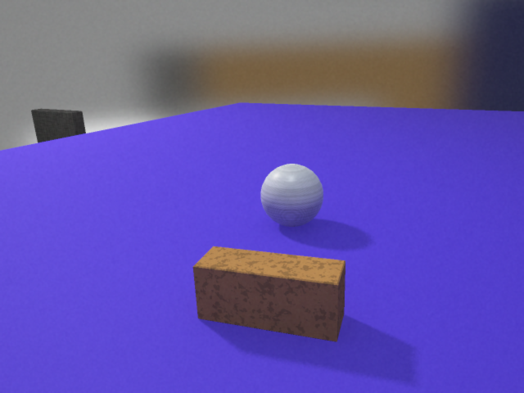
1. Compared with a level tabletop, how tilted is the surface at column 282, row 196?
75°
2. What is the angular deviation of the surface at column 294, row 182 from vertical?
40°
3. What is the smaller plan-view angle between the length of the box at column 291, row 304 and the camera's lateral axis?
18°
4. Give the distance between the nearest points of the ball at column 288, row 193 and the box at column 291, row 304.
12 centimeters
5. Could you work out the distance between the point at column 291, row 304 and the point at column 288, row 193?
16 centimeters
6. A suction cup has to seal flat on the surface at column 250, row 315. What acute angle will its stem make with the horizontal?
0°
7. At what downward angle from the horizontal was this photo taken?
18°
